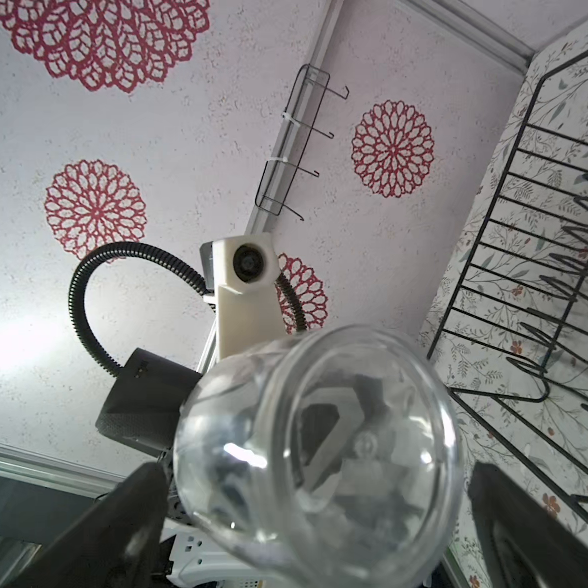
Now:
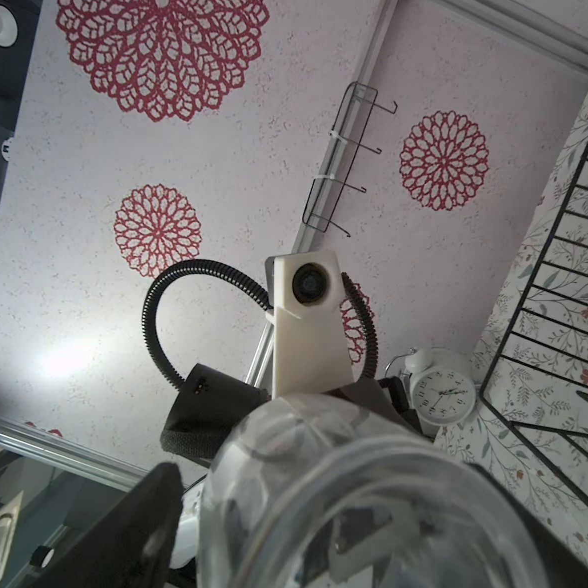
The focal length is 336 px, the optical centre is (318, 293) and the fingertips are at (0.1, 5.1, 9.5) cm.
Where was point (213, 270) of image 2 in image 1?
[143, 252]
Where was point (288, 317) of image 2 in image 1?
[230, 294]
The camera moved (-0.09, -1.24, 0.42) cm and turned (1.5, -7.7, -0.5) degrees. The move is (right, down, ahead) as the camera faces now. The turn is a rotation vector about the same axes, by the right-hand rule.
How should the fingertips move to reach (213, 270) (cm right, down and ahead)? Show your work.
Match in image 1: (143, 252)
Lens distortion: small, but non-square pixels can throw off triangulation
Depth ~ 21.4 cm
Right of the camera = (x - centre x) * depth / focal length = (213 - 318) * 21.4 / 336 = -6.7 cm
Down from the camera = (y - centre y) * depth / focal length = (270 - 293) * 21.4 / 336 = -1.5 cm
Offset = (right, down, depth) - fingertips = (-6.7, -1.5, 21.4) - (0.1, 5.1, 9.5) = (-6.8, -6.6, 11.9) cm
Between the fingers? no
